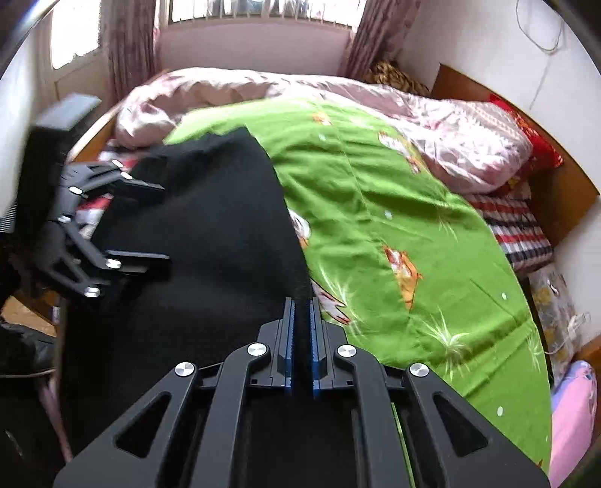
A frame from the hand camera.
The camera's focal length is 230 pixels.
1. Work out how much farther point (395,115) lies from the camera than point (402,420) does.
About 85.7 centimetres.
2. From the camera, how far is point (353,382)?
6.5 centimetres or so.
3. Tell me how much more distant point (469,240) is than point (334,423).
Roughly 14.2 centimetres farther from the camera.
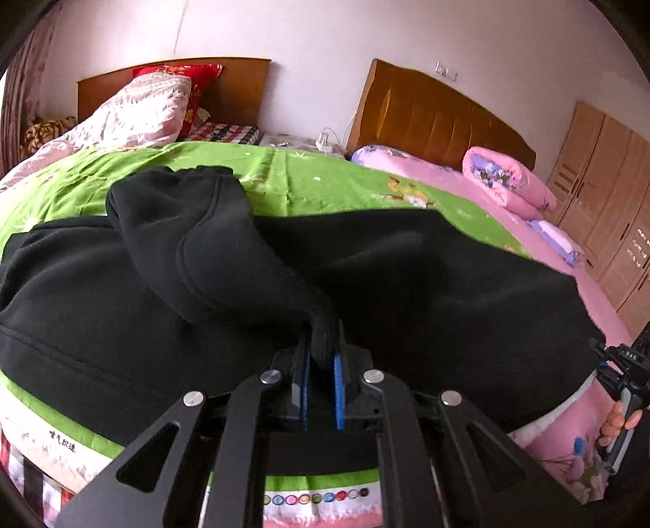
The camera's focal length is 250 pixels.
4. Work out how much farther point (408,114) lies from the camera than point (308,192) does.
About 93.7 centimetres.
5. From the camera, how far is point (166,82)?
77.6 centimetres or so.
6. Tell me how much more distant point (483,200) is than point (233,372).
Roughly 95.1 centimetres farther from the camera.
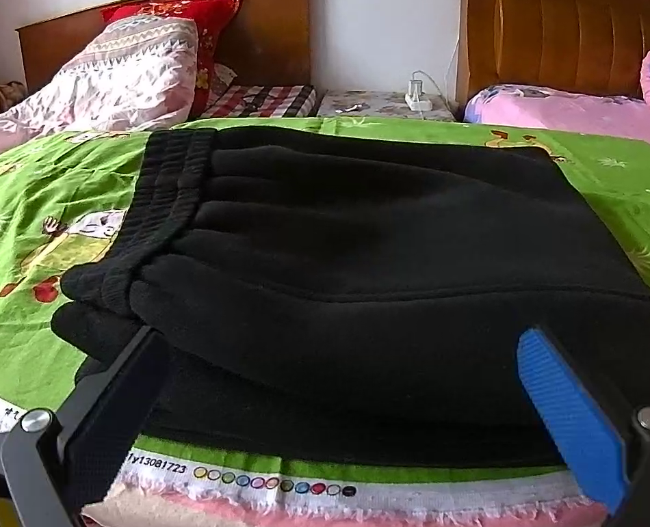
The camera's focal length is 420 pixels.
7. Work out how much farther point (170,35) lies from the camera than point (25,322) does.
About 92.7 centimetres.
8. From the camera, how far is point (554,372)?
9.0 centimetres or so.
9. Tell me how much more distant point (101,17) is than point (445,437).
Roughly 126.4 centimetres farther from the camera.
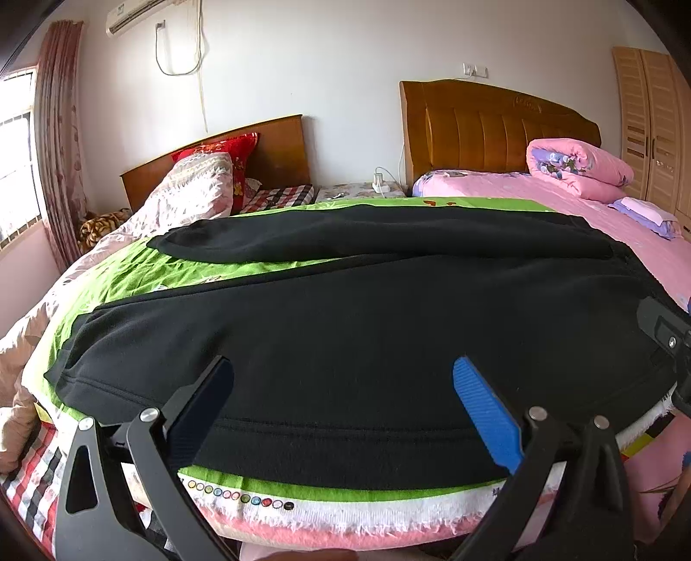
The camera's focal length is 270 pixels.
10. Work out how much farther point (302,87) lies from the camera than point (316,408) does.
About 110.7 centimetres.
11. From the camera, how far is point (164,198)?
114.4 centimetres or so.
